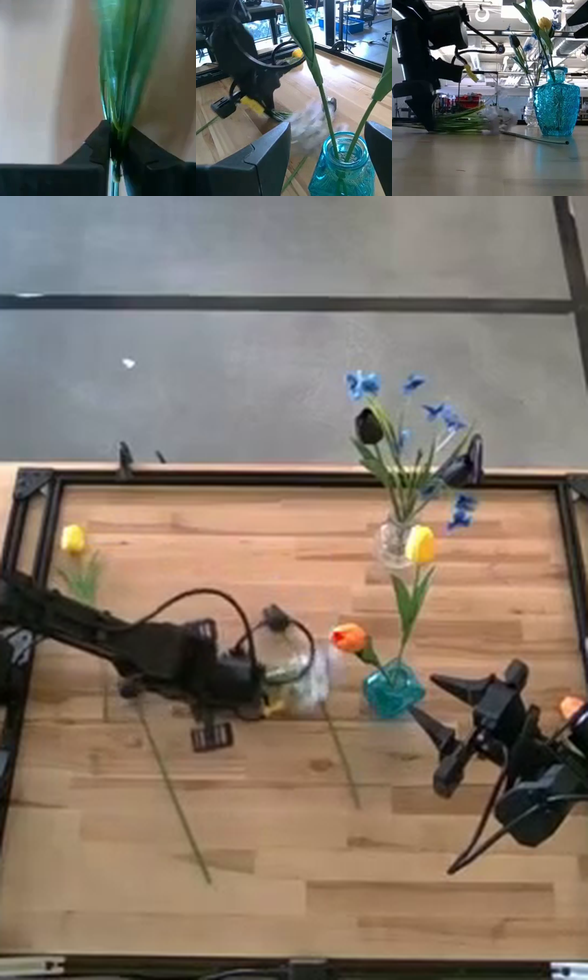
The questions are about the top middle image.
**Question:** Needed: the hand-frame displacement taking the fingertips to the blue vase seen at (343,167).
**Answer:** right 1.7cm; down 6.0cm; forward 3.5cm

